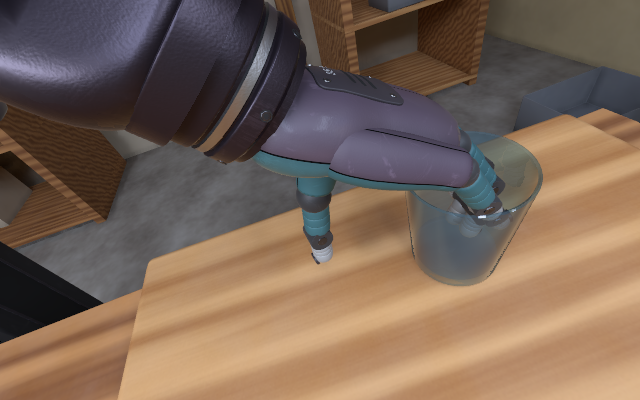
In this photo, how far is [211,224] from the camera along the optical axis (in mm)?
1702

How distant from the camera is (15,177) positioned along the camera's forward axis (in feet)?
7.265

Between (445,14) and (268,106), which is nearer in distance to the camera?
(268,106)

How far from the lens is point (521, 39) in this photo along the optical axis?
2.405m

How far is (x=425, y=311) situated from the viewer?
8.50 inches

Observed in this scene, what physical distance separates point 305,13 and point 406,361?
259.2 cm

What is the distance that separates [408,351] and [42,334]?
1.245ft

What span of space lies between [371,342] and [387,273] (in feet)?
0.189

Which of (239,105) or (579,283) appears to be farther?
(579,283)

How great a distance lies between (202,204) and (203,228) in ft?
0.738

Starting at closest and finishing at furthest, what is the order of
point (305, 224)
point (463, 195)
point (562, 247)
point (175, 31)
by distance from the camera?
point (175, 31) → point (463, 195) → point (305, 224) → point (562, 247)

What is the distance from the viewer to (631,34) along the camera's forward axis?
1.726m

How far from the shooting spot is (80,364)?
0.275 m

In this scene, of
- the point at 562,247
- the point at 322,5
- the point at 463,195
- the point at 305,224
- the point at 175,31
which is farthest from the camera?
the point at 322,5

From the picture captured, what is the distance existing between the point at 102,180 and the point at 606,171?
8.498ft

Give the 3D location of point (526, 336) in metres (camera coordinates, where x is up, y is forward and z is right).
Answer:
(-0.091, 0.191, 0.138)

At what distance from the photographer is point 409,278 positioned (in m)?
0.237

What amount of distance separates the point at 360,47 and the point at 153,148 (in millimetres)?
2052

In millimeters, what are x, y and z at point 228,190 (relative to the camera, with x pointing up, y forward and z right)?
(63, 1898, -606)

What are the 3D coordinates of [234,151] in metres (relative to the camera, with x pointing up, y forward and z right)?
(0.017, 0.098, -0.029)

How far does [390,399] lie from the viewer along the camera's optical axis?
0.601ft

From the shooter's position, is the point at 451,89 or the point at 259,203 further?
the point at 451,89

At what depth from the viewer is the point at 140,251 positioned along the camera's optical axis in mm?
1674
